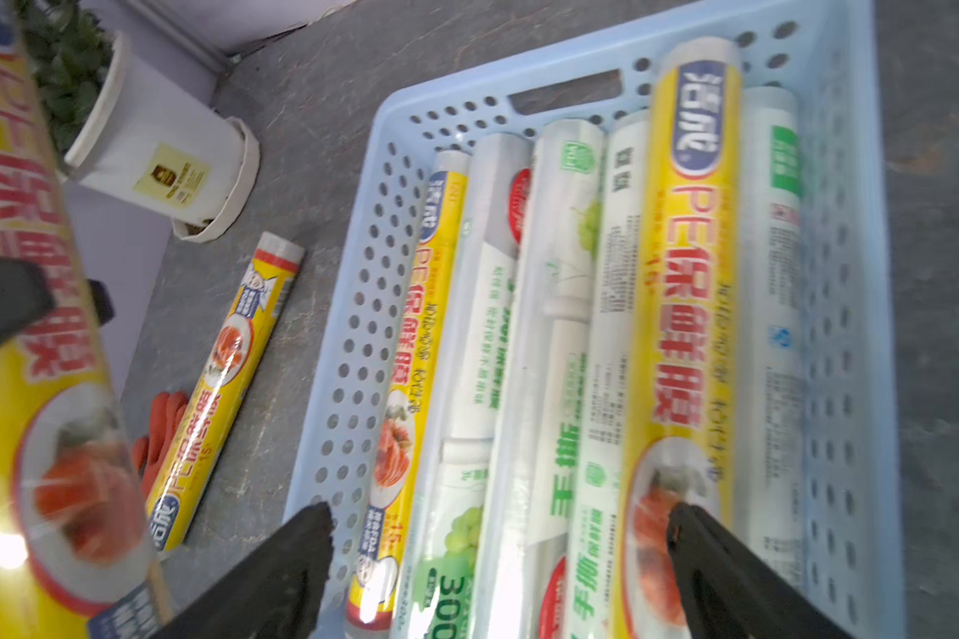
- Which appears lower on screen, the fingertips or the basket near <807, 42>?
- the fingertips
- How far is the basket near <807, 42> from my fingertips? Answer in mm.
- 229 mm
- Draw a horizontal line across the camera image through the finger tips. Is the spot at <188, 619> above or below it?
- below
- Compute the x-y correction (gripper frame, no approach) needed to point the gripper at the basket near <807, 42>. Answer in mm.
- right: 139 mm, then up: 119 mm
